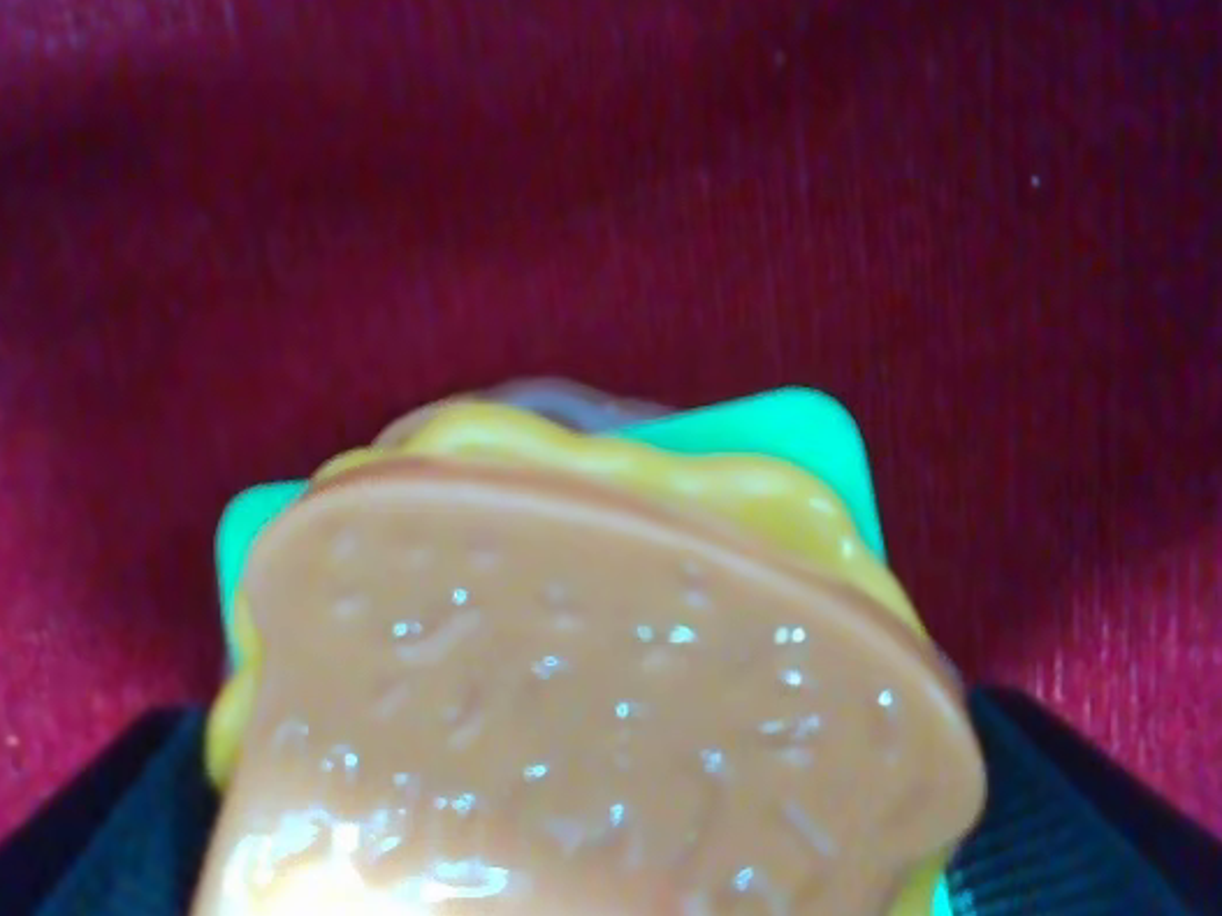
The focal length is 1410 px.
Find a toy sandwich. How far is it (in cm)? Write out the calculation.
Position in the image: (585, 715)
Endpoints: (219, 698), (961, 698)
Span in the image = 961 - 219 = 742 px
Real span ≈ 5.1 cm
Depth = focal length · real span / span in the image = 1410 · 5.1 / 742 = 9.7 cm
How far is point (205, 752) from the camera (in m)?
0.100
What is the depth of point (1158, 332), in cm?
12.0
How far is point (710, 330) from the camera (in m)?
0.118
